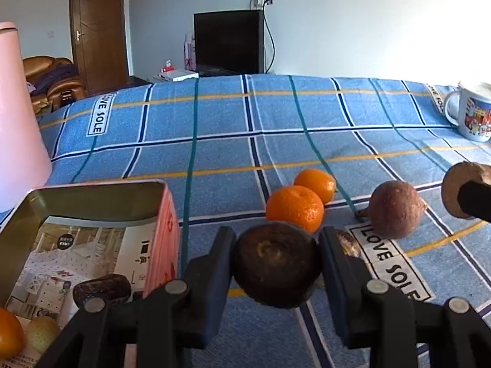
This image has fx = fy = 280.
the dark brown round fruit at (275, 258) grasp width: 4 centimetres
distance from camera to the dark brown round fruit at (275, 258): 11 centimetres
